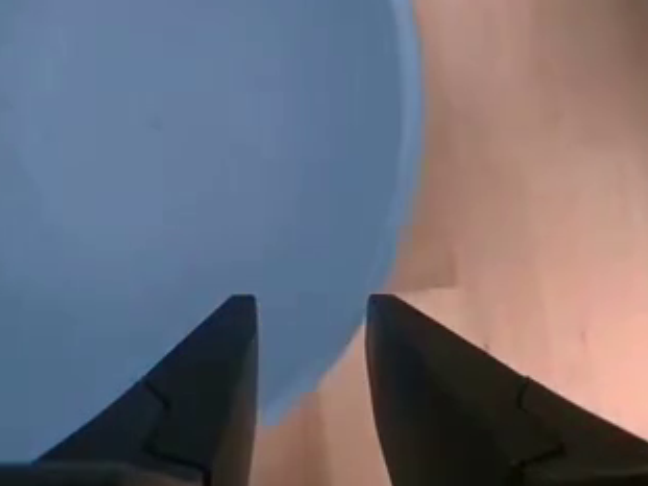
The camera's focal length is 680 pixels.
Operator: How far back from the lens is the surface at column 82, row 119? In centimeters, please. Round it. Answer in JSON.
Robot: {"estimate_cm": 18}
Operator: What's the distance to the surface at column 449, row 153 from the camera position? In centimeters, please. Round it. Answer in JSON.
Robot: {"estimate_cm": 18}
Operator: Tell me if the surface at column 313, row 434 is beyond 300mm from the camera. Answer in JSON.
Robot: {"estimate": false}
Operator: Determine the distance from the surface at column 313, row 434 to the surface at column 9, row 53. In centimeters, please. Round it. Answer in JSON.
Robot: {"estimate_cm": 14}
